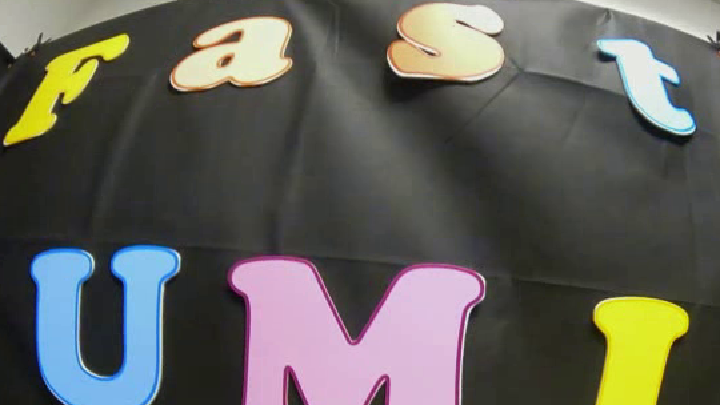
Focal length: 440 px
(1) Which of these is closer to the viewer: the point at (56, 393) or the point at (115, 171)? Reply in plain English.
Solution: The point at (56, 393) is closer to the camera.
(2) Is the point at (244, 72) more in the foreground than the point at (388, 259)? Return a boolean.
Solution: false
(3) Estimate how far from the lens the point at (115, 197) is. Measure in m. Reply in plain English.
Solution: Approximately 0.697 meters.
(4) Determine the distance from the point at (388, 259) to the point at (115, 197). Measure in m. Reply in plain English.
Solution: Roughly 0.513 meters.
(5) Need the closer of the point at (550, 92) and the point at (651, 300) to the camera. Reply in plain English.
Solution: The point at (651, 300), I think.
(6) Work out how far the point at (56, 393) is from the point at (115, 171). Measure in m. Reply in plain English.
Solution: About 0.465 meters, straight-line.
